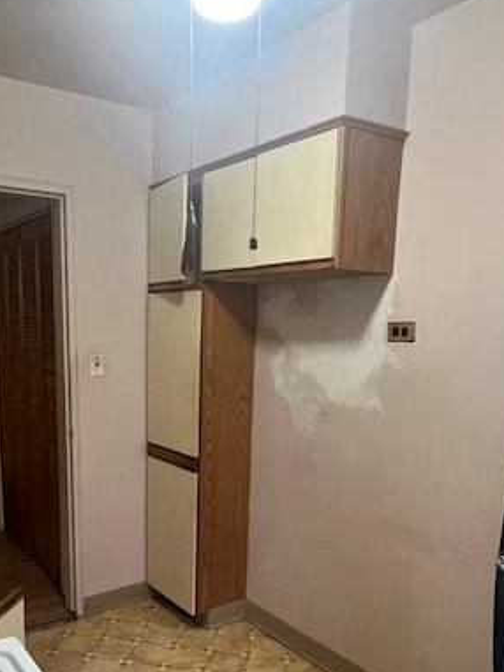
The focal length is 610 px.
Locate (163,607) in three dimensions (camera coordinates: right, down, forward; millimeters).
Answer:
(-452, 1377, 2828)

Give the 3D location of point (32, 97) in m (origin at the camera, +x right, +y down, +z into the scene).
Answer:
(-0.91, -0.94, 2.60)

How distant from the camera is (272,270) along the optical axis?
225 centimetres

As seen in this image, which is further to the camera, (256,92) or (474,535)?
(256,92)

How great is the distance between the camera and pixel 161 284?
110 inches

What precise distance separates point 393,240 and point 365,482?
0.86 m

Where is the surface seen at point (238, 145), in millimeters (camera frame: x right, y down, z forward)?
(-69, -676, 2432)

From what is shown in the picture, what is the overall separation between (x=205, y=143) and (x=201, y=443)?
122 centimetres

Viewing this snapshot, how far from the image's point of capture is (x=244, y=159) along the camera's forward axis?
2.38 m

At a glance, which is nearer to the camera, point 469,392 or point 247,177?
point 469,392

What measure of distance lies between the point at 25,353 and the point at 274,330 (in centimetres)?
150

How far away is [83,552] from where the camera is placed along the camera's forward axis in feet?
8.87

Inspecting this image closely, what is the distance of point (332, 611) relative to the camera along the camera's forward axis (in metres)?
2.36

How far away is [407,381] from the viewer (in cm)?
214

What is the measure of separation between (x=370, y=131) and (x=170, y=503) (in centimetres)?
173

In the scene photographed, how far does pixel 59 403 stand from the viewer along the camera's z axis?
2.82 m

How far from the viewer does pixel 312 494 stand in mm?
2475

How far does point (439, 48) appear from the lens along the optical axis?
7.05 feet

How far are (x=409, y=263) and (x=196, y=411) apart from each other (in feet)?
3.40

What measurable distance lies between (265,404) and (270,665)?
1127 mm

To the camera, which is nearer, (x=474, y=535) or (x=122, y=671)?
(x=474, y=535)
